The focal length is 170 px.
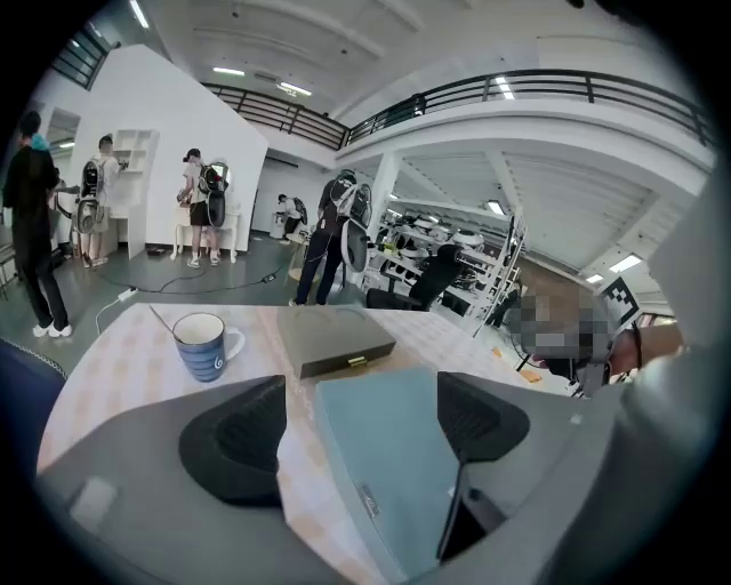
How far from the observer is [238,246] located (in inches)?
88.81

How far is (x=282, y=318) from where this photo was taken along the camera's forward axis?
0.342 m

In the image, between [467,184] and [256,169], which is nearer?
[256,169]

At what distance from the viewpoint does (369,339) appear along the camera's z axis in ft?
1.209

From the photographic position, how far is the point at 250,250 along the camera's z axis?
2641 mm

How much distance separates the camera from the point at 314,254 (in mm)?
1394

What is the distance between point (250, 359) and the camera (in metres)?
0.265

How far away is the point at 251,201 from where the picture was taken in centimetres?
211.4

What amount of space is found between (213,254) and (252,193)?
40.82 inches

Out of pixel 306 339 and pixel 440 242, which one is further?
pixel 440 242

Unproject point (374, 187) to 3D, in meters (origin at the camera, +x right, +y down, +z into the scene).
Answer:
(0.148, -1.497, 2.345)

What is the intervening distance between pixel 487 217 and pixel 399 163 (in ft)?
5.213

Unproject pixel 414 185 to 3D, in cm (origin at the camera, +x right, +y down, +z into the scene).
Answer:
(106.0, -218.9, 326.8)

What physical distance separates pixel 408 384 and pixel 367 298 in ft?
4.084

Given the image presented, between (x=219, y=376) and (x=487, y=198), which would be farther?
(x=487, y=198)

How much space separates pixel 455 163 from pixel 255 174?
2950 millimetres

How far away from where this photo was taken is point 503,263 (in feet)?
3.942
